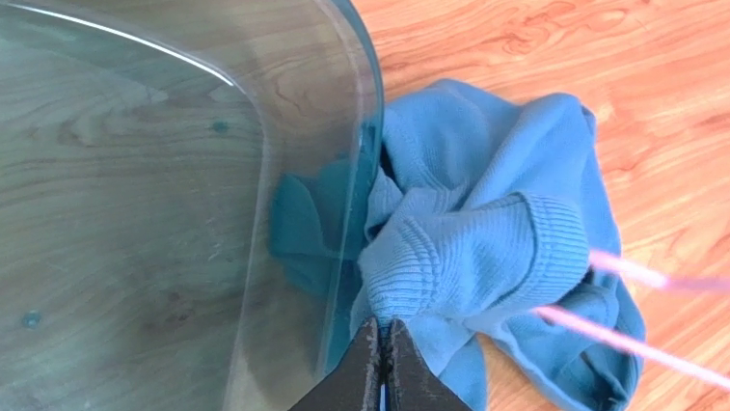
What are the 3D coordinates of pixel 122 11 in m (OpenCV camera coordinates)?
(-0.123, -0.099, 0.331)

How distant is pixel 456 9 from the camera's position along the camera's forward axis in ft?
1.411

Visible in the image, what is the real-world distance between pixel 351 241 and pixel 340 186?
27 mm

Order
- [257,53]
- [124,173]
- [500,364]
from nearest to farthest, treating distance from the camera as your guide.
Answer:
1. [124,173]
2. [257,53]
3. [500,364]

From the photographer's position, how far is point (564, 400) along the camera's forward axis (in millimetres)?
370

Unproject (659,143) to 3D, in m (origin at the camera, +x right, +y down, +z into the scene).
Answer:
(0.229, -0.048, 0.483)

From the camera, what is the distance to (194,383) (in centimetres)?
31.1

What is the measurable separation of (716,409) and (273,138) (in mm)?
381

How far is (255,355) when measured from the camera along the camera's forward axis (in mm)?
324

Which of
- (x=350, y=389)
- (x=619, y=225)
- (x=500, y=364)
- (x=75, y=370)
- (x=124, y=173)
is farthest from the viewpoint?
(x=619, y=225)

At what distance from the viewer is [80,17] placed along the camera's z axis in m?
0.328

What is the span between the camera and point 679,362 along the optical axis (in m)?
0.445

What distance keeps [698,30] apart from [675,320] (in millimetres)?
252

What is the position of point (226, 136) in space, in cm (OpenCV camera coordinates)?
(-7.5, -3.7, 34.6)

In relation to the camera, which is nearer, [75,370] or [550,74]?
[75,370]

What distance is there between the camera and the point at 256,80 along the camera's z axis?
1.181 ft

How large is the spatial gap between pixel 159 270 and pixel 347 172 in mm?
112

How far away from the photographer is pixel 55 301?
0.296m

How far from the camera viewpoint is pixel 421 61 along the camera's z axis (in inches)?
16.11

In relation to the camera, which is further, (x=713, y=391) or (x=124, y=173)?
(x=713, y=391)

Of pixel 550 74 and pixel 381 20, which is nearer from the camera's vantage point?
pixel 381 20

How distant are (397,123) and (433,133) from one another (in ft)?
0.069

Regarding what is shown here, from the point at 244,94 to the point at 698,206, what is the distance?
0.362 m
